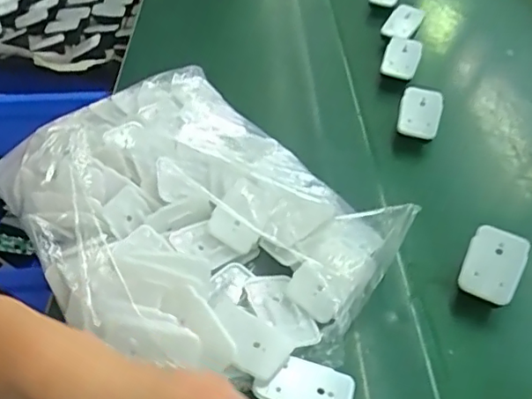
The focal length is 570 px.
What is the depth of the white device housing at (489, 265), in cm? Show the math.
Endpoints: (505, 230), (480, 299)
Physical span ~ 6.1 cm
Span in pixels = sqrt((505 - 480)**2 + (299 - 230)**2) = 73 px
Depth = focal length * physical span / span in pixels = 570 * 6.1 / 73 = 47.6 cm
